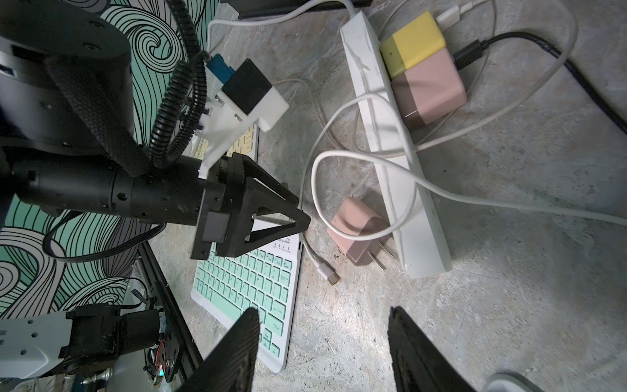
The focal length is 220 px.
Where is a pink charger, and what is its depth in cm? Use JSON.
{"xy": [429, 91], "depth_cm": 16.7}
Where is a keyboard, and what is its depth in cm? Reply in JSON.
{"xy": [253, 279], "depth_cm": 29.6}
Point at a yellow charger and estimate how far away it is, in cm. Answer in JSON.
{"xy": [416, 41], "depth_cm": 18.1}
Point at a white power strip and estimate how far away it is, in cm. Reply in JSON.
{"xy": [421, 242], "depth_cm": 13.9}
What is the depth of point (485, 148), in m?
0.16
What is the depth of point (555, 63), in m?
0.14
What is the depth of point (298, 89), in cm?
30.7
